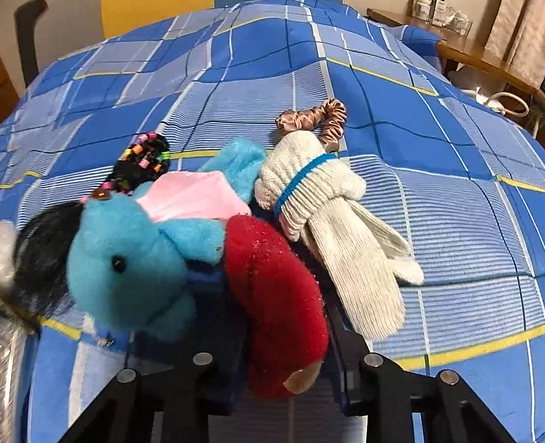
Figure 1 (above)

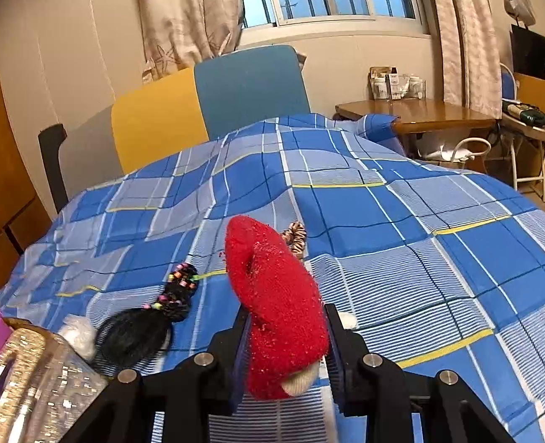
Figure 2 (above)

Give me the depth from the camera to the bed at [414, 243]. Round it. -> 11 inches.
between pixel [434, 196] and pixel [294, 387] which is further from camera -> Pixel [434, 196].
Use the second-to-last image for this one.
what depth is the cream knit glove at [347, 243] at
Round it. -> 5 inches.
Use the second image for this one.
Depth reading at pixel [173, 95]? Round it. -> 33 inches.
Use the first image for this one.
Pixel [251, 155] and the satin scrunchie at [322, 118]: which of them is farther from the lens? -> The satin scrunchie at [322, 118].
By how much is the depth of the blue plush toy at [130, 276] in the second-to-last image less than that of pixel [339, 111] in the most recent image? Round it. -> 37 inches.
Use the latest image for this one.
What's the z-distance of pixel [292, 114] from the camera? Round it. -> 34 inches.
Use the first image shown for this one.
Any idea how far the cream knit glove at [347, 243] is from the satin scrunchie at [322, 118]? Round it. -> 6 inches.
